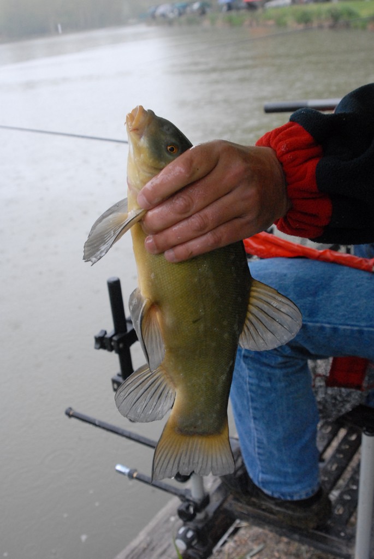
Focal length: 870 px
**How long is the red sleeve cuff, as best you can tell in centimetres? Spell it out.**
fourteen centimetres

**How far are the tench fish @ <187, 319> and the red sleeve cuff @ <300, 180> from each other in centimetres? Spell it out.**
twenty-three centimetres

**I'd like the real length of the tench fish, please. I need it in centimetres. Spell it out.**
forty centimetres

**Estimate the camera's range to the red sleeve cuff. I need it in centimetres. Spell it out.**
one hundred two centimetres

